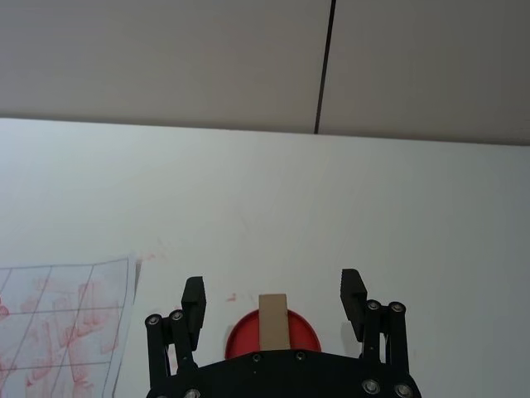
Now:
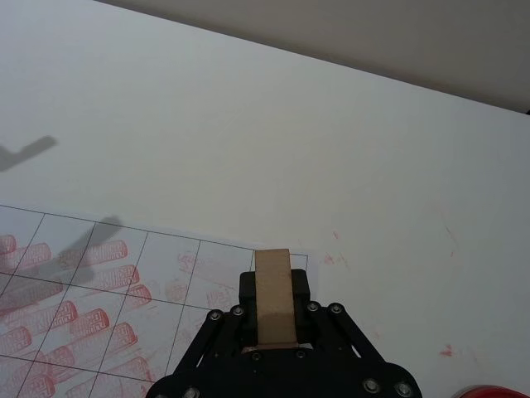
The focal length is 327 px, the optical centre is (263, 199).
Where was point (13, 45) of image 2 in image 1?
out of view
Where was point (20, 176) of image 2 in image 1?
out of view
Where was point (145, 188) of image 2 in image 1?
[8, 240]
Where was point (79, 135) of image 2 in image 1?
out of view
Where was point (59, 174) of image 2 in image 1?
out of view
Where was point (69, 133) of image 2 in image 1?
out of view
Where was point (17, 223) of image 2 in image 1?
out of view
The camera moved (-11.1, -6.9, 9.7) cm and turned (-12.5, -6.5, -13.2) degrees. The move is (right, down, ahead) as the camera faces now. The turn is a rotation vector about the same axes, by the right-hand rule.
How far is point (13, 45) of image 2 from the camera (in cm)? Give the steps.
In image 1: out of view, so can't triangulate
Depth ≈ 23.9 cm
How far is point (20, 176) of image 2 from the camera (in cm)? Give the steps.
In image 1: out of view, so can't triangulate
Depth ≈ 20.4 cm
